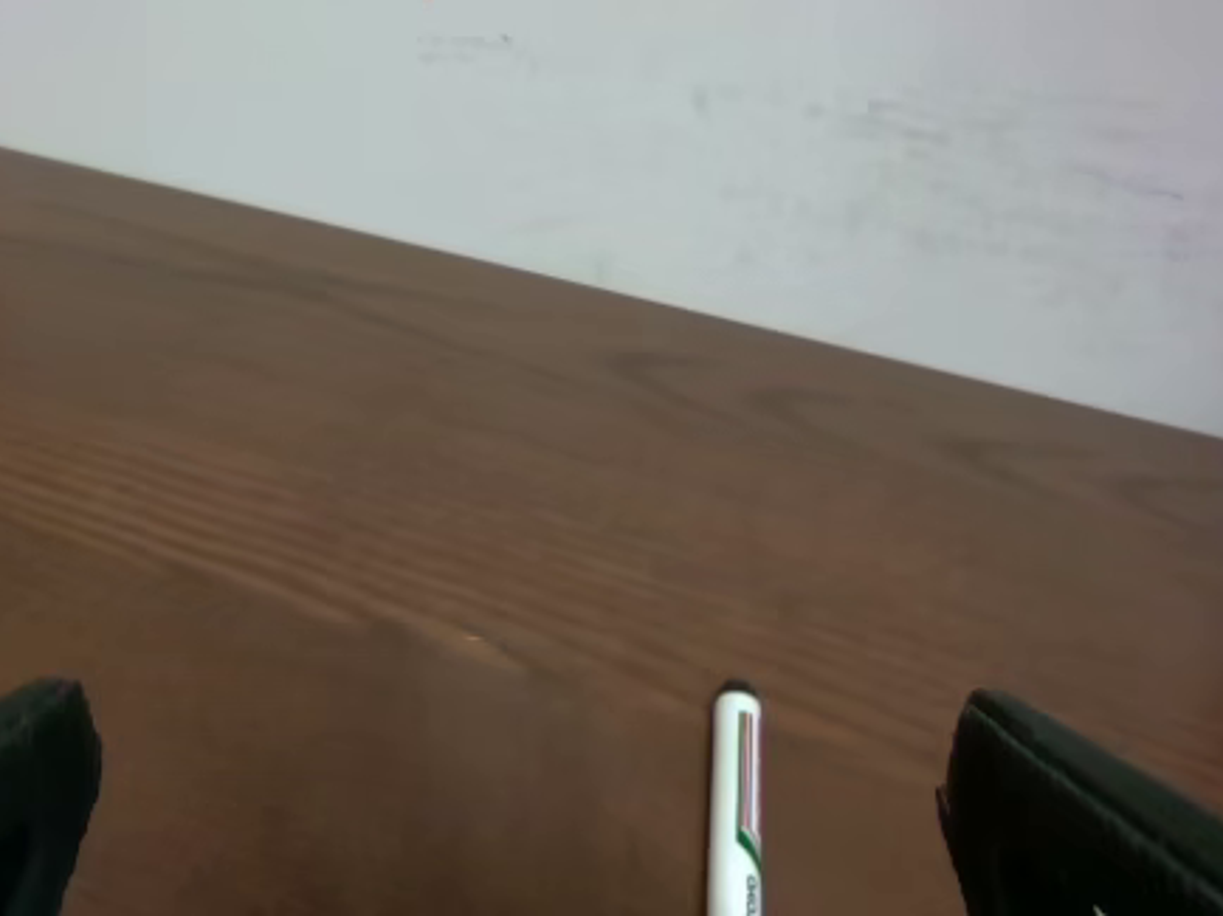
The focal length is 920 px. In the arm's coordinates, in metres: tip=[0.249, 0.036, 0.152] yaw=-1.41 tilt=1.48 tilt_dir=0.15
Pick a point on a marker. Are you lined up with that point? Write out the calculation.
Marker: pixel (736, 846)
Going straight down, the gripper lands: below the image
Gap right in the image ≈ 0.090 m
Gap up in the image ≈ 0.095 m
Image right, in the arm's axes = (cos(yaw), sin(yaw)) = (cos(-1.41), sin(-1.41)) = (0.160, -0.987)
Image up, in the arm's axes = (-sin(yaw), cos(yaw)) = (0.987, 0.160)
Move = gap right * image right + gap up * image up = 0.090 * (0.160, -0.987) + 0.095 * (0.987, 0.160) = (0.108, -0.074) m
Goal = tip + move = (0.249, 0.036) + (0.108, -0.074) = (0.357, -0.038) m
Length of the move = sqrt(0.108^2 + (-0.074)^2) = 0.131 m
Lined up (within 0.02 m)? 0.131 >= 0.02, so no
